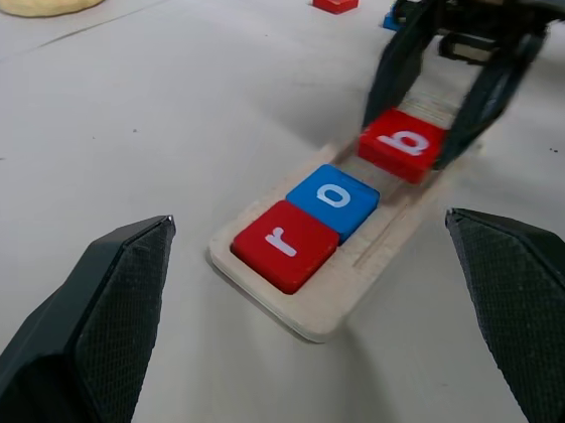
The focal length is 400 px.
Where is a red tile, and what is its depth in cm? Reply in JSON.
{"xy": [284, 245], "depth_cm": 14.8}
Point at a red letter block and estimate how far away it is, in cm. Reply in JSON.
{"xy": [335, 0], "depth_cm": 33.4}
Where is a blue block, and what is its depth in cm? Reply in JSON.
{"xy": [329, 194], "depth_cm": 16.7}
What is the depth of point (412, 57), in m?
0.185
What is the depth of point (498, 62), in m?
0.164
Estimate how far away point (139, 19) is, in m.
0.318
